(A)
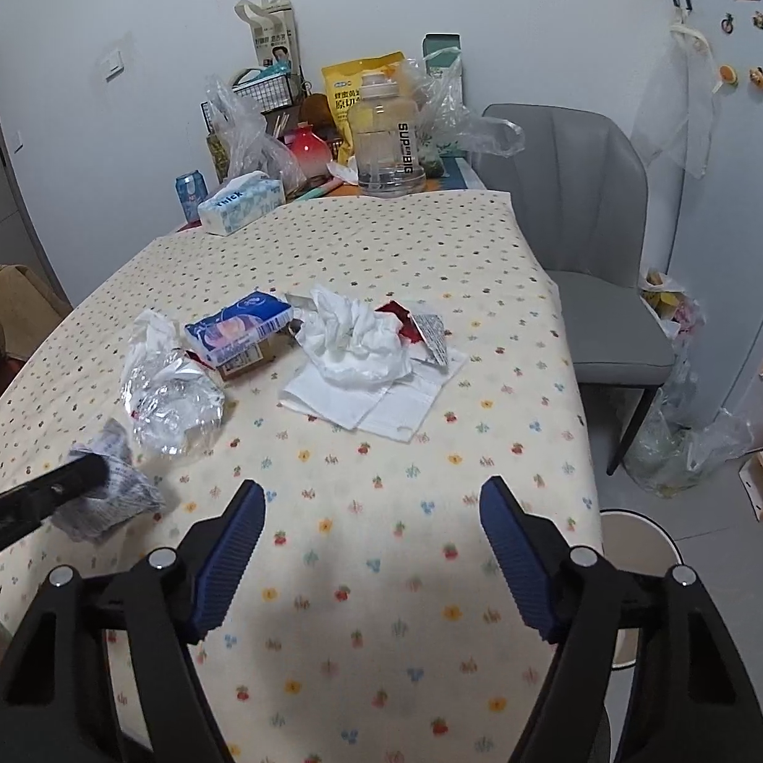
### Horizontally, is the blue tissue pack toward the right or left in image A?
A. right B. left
B. left

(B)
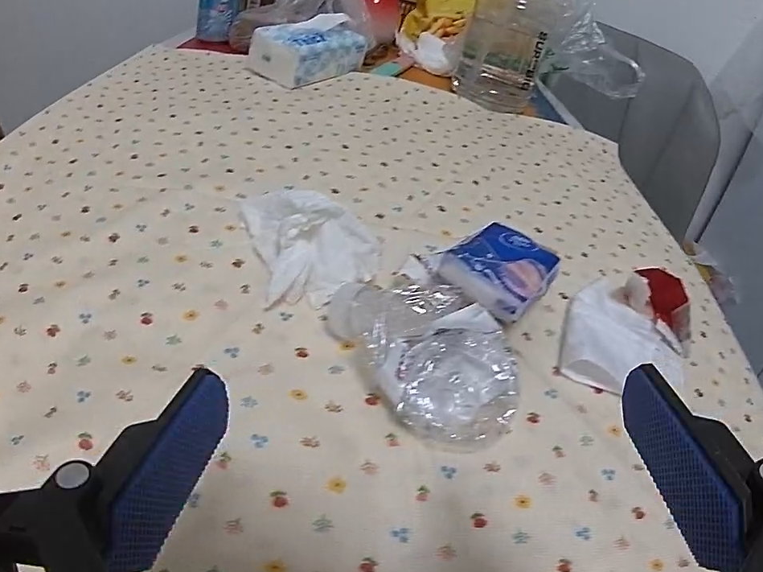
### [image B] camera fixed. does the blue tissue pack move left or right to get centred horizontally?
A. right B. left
B. left

